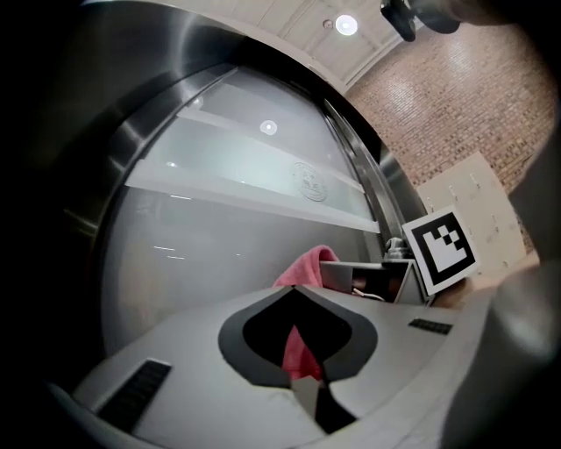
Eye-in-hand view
Please report the distance between the lens and the point at 223,226.
A) 10 centimeters
B) 19 centimeters
C) 5 centimeters
D) 3 centimeters
B
Which of the two, the point at 371,122 or the point at 406,187, is further from the camera?
A) the point at 371,122
B) the point at 406,187
A
I'm checking: the point at 206,157 further than 10 centimeters from the camera?
A) Yes
B) No
A
